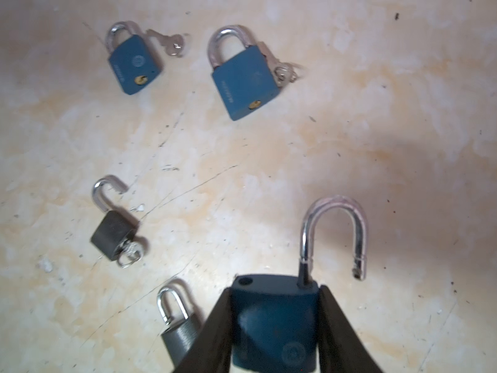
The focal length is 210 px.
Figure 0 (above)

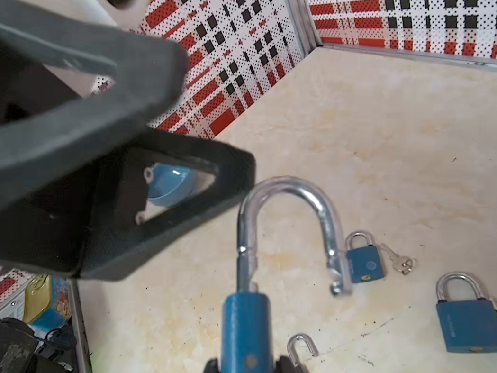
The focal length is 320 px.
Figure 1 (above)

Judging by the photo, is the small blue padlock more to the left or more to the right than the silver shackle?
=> right
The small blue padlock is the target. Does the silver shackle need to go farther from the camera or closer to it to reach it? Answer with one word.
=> farther
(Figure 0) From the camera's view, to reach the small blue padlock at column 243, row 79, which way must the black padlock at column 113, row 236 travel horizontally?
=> right
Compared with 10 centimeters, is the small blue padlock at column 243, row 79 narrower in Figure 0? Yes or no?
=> yes
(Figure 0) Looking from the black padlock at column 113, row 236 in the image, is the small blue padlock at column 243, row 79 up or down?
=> up
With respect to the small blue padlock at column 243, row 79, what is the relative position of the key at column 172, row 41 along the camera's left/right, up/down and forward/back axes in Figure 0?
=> left 6.9 centimeters, then up 4.6 centimeters, then forward 3.0 centimeters
